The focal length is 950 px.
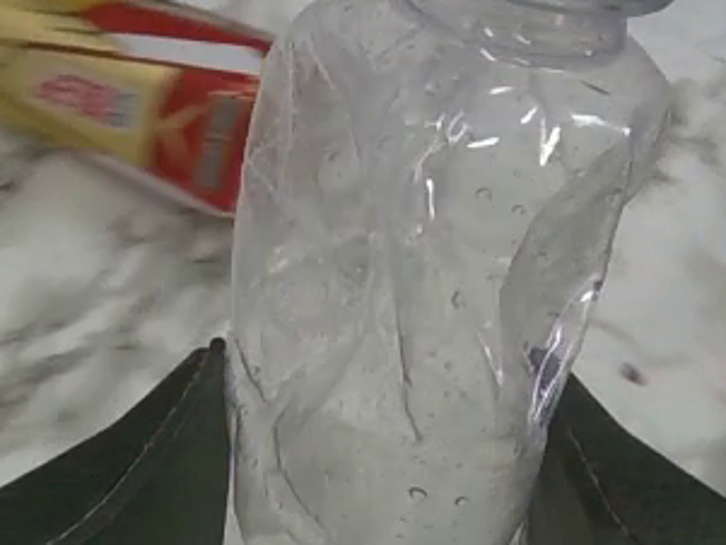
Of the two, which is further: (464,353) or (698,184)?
(698,184)

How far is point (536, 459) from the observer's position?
119 millimetres

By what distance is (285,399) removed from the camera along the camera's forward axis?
0.388 ft

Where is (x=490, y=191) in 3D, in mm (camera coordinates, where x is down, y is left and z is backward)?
(-8, -13, -98)

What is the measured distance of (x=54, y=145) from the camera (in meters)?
0.392

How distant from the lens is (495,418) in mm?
110

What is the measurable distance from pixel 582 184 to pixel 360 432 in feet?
0.128

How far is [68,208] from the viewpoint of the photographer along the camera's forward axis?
38.2 cm

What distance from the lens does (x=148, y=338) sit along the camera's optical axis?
0.366 m

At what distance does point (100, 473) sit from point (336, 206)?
3.8 centimetres

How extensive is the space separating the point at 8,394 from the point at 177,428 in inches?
10.22

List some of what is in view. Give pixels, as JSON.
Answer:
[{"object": "clear bottle", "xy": [404, 317]}]

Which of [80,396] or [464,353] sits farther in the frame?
[80,396]

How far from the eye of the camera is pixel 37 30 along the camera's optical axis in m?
0.336

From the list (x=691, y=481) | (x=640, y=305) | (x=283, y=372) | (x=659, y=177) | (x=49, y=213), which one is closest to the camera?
(x=691, y=481)

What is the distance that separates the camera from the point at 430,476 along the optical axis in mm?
112

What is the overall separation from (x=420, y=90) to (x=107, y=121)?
26.3 cm

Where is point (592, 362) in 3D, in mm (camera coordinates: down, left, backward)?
(38, -97, -395)
